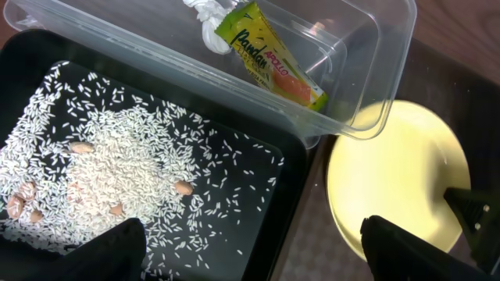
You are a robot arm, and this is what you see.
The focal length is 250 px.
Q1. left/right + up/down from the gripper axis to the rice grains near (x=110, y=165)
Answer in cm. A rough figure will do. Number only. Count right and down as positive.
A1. -13, 6

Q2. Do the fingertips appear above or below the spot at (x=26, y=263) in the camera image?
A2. above

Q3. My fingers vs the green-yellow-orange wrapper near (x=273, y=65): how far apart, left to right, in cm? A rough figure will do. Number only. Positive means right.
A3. 2

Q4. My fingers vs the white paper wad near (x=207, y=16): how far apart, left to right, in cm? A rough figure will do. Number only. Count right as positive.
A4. -4

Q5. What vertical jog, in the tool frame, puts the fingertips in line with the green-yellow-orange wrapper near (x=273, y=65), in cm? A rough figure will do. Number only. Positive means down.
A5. -3

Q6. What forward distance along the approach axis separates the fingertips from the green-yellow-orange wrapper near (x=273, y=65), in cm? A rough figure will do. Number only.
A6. 19

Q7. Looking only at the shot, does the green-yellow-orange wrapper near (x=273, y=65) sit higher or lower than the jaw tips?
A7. higher

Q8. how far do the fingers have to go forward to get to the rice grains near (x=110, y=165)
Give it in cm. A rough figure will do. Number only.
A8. 14

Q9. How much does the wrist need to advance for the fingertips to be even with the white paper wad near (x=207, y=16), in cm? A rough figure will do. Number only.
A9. 21

